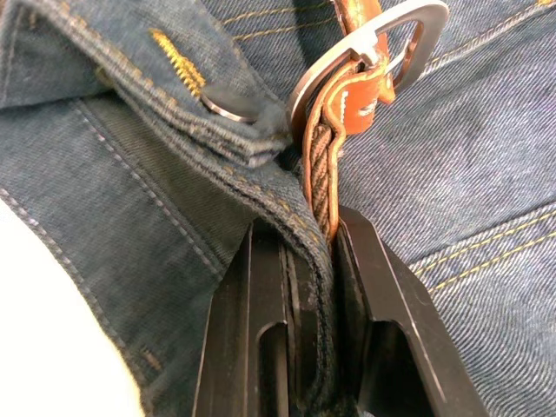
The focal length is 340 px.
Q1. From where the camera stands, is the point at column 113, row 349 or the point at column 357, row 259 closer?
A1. The point at column 357, row 259

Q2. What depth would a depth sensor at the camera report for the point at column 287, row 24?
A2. About 0.124 m

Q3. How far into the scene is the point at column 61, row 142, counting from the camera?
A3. About 0.110 m

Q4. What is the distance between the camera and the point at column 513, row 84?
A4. About 0.117 m

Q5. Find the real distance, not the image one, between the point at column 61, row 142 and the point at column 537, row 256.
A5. About 0.150 m

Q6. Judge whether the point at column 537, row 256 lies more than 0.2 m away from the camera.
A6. Nope

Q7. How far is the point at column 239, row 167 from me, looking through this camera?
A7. About 0.070 m

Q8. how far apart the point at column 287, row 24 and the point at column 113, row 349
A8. About 0.122 m

